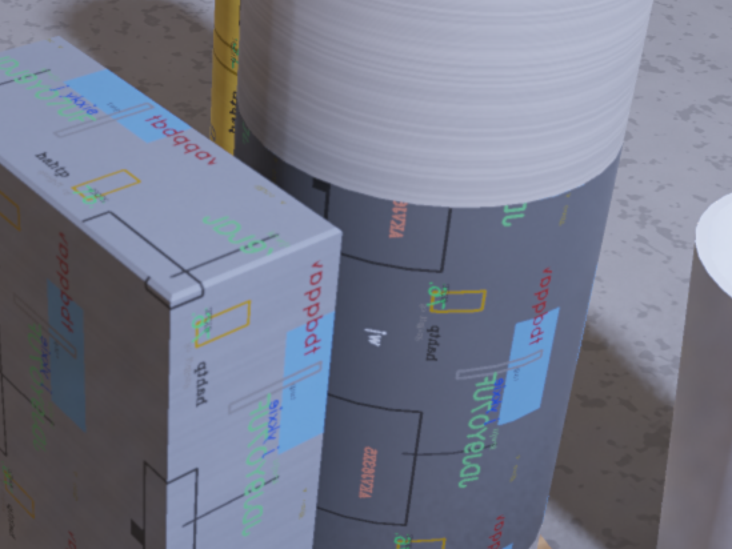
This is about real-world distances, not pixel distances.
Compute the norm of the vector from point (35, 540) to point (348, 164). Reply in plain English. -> I get 10.8cm.
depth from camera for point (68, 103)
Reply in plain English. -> That's 30.3cm.
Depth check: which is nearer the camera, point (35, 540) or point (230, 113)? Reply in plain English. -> Point (35, 540), it seems.
